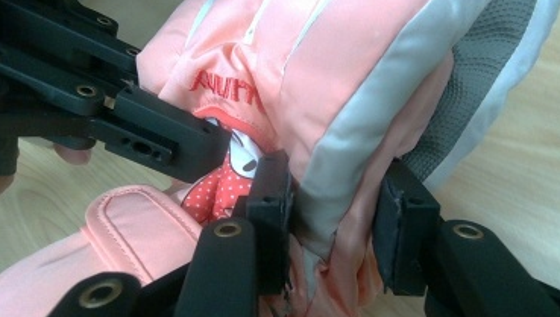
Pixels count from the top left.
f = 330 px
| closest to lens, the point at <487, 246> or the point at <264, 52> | the point at <487, 246> |
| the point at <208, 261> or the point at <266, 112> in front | the point at <208, 261> |
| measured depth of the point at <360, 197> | 8.6 centimetres |
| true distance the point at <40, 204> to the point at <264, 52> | 24.7 centimetres |
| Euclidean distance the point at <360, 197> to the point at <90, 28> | 12.0 centimetres |
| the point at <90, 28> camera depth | 13.0 centimetres |
